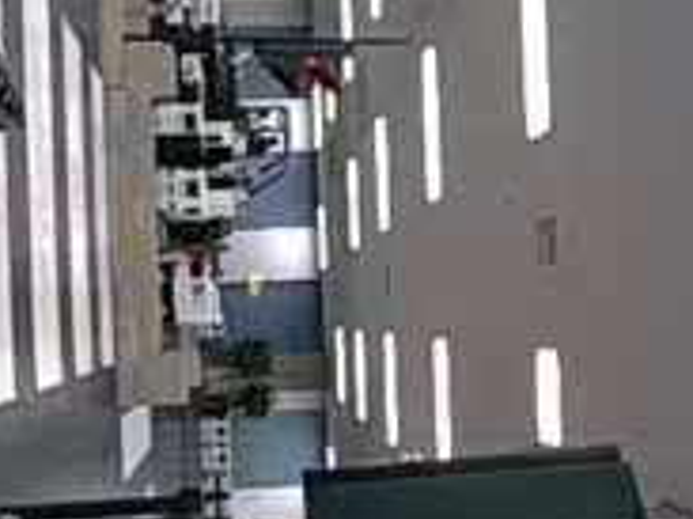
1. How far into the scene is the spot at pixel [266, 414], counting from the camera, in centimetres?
1061.5
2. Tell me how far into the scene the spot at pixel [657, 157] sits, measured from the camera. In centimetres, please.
323.4
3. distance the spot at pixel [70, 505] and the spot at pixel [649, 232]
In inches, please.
93.7
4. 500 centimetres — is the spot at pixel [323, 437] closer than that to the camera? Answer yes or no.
No.
